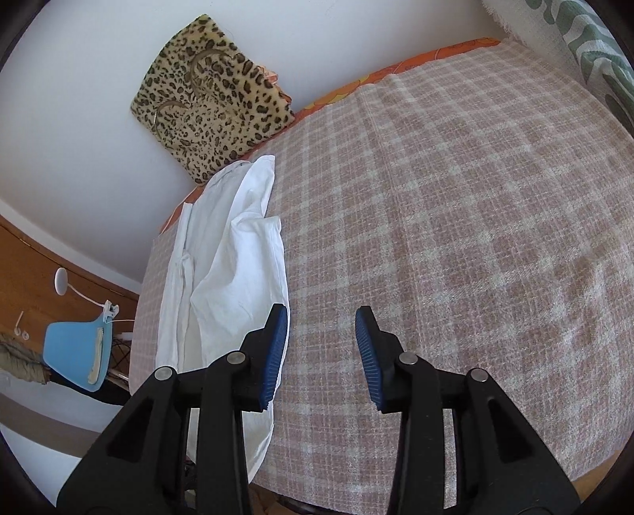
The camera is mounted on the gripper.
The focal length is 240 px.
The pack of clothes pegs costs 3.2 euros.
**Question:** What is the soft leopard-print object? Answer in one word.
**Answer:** Cushion

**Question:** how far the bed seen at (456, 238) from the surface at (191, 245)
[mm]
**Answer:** approx 473 millimetres

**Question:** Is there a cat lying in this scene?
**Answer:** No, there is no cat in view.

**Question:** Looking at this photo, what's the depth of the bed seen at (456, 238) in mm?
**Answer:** 179 millimetres or so.

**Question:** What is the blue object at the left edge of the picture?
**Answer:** It is a blue chair.

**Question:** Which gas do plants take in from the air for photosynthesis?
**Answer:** Carbon dioxide

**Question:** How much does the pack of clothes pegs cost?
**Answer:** 3.2 euros

